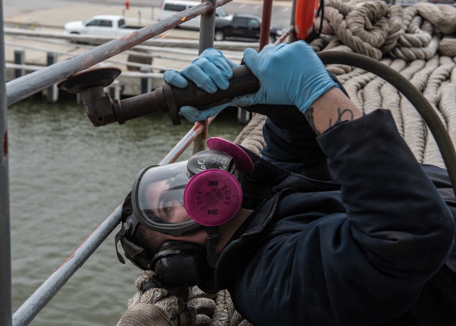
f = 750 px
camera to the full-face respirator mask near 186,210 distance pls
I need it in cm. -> About 126cm.
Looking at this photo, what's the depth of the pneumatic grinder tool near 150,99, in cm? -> The pneumatic grinder tool near 150,99 sits about 116cm away.
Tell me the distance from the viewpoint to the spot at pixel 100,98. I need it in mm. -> It's 1147mm away.
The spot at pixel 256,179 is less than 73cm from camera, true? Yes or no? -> No.
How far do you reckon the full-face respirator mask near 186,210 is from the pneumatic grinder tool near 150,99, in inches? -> That's roughly 8in.
